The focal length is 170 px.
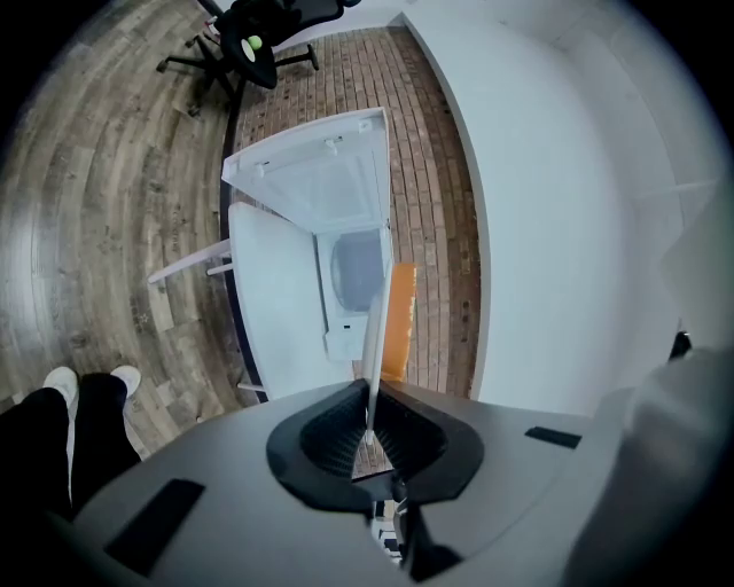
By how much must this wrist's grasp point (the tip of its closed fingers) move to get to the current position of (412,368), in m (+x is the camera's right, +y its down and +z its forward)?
(0.242, 0.359, 0.792)

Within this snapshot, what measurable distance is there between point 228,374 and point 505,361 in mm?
1541

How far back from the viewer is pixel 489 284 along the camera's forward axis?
0.666 meters

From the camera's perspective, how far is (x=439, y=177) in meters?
0.718

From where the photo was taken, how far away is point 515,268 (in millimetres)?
618

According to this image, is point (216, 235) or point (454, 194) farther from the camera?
point (216, 235)

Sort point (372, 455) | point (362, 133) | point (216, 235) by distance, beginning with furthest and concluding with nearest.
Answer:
point (372, 455)
point (216, 235)
point (362, 133)

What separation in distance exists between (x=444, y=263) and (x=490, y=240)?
9.24 inches

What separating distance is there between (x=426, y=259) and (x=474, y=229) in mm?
291

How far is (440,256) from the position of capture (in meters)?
0.786

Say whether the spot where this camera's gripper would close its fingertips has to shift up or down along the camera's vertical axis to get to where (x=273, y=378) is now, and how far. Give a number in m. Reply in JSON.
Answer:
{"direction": "down", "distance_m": 0.112}

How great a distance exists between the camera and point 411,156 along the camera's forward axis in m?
0.715

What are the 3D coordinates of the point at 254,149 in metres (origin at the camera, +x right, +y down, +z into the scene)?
(-0.160, -0.205, 0.175)

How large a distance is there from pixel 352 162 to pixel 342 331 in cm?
47.9

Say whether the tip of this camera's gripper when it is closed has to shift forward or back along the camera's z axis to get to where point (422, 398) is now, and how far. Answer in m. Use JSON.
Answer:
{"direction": "back", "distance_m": 0.034}

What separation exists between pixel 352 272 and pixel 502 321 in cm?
69.8

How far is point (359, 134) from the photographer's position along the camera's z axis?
167mm

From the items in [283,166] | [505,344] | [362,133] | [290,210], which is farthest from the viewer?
[505,344]

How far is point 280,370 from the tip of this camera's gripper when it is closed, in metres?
0.301

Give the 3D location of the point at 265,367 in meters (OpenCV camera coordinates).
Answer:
(-0.188, 0.136, 0.280)

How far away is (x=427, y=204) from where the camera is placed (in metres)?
0.752

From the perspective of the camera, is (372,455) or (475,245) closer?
(475,245)

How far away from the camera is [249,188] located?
231 millimetres

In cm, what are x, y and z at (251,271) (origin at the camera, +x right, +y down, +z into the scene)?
(-20.8, -4.2, 27.8)

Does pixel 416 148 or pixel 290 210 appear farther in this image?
pixel 416 148

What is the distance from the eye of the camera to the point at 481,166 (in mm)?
562
